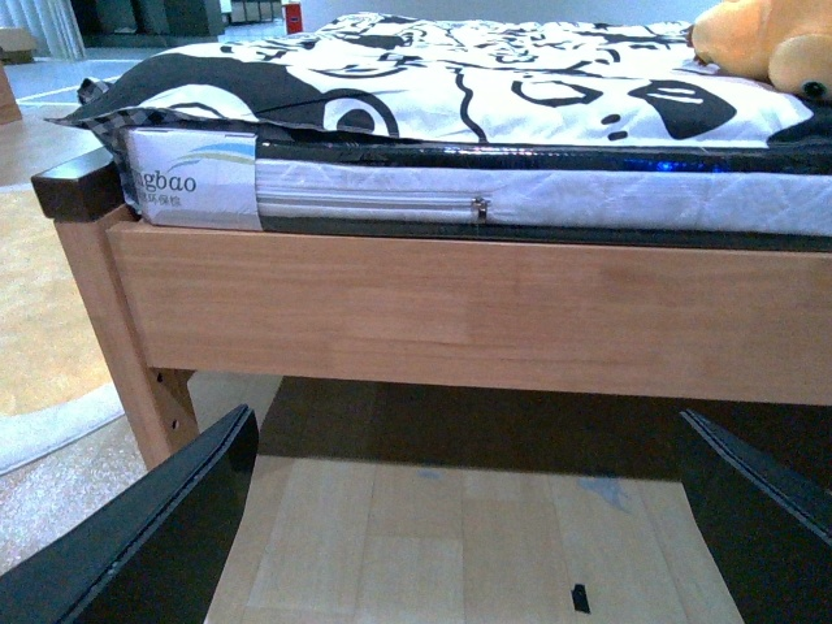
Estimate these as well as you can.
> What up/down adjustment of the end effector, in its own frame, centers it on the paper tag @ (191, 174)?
0.046 metres down
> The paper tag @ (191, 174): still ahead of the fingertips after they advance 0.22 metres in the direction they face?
yes
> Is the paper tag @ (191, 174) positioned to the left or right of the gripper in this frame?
left
